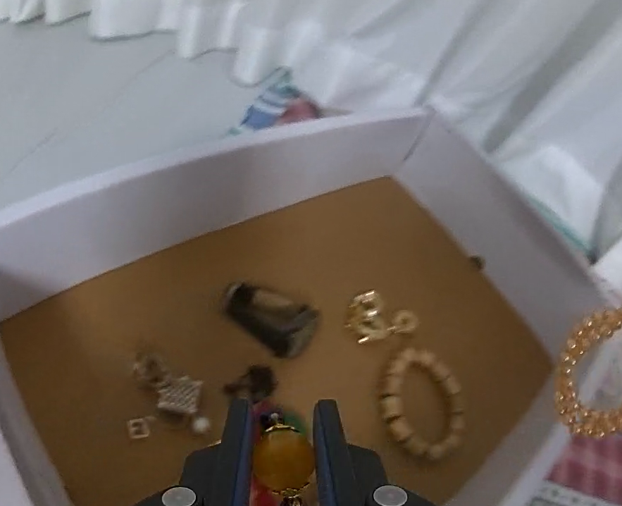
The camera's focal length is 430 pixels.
what depth is the spot at (167, 45) at 58.0 centimetres
What's the distance from my viewpoint to the spot at (446, 464)? 29.4 centimetres
Checking: how far is the spot at (143, 504) from my camera right now? 6.7 centimetres
How much distance separates the camera from the spot at (459, 183)? 44.1 centimetres
Judge whether the spot at (305, 183) lies more than 90 centimetres away from the camera. Reply YES or NO. NO
how far away is the spot at (260, 380) from the camera in this shot 28.4 centimetres
I'd like the distance from the camera to the spot at (134, 230). 29.4 centimetres
Measure the spot at (167, 45) to the spot at (134, 230), straight line. 42.6 centimetres
